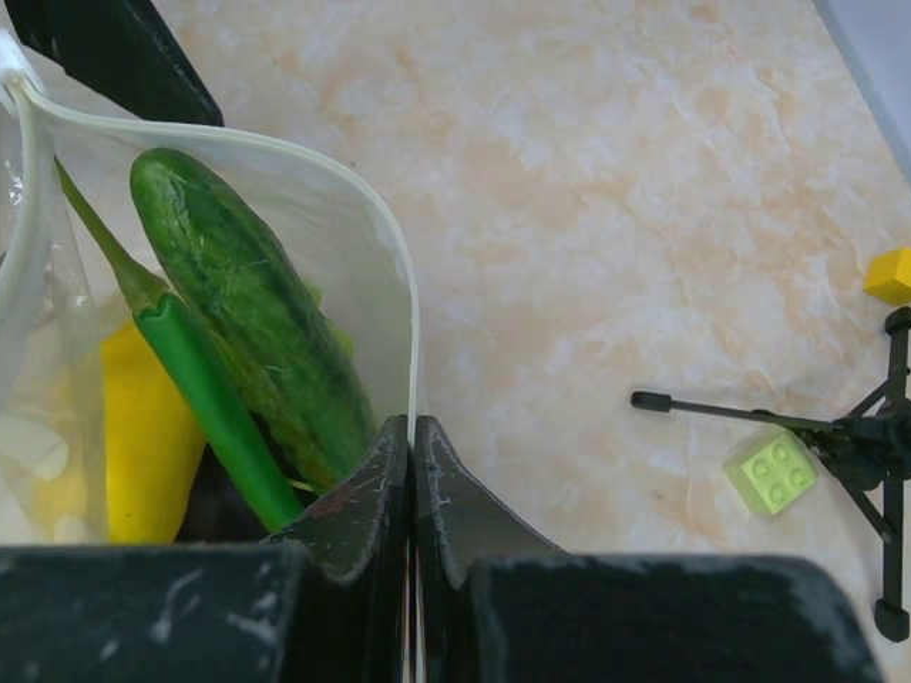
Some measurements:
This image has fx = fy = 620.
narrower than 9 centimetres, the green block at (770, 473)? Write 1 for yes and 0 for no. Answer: 1
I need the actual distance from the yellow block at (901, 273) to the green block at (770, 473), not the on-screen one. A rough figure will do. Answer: 16 centimetres.
